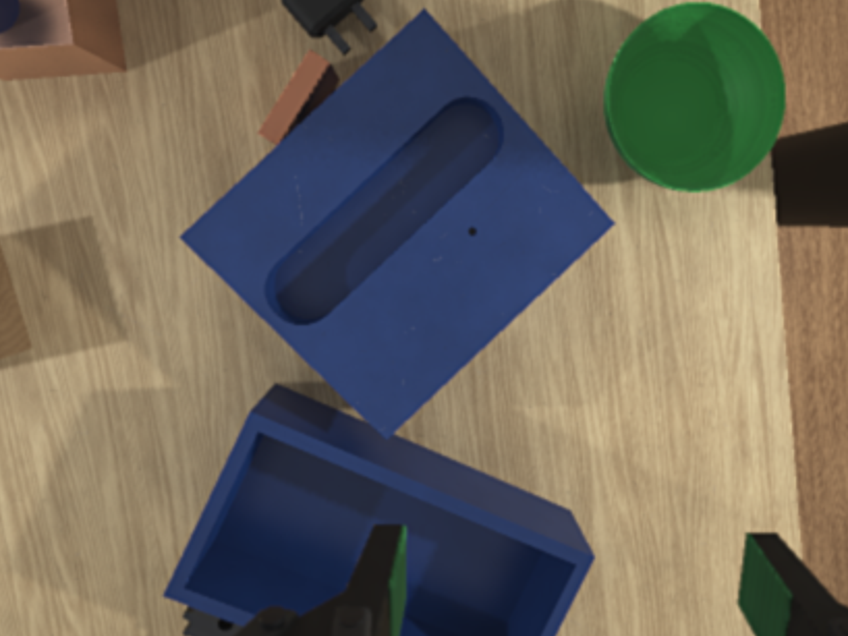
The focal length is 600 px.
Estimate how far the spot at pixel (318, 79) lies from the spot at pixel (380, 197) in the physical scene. 7.5 cm
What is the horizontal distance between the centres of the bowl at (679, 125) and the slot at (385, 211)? 19.9 cm
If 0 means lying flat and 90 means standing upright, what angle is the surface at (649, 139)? 1 degree
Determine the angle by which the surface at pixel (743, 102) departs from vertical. 36 degrees
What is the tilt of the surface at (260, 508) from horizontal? 0 degrees
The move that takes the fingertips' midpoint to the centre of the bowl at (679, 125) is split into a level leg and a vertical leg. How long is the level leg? 20.6 cm
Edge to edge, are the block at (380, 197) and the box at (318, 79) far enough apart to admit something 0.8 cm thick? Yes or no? No
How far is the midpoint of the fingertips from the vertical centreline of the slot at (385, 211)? 10.6 cm
